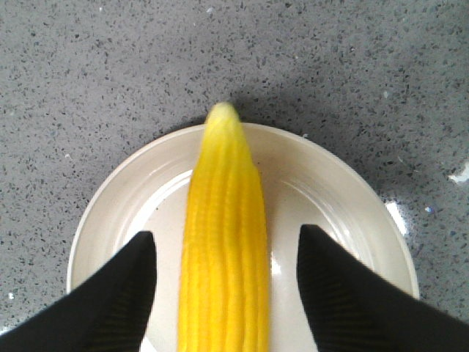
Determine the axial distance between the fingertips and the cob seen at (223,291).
approximately 3.3 centimeters
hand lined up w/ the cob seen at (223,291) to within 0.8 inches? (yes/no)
no
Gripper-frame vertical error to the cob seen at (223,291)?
4.5 centimeters down
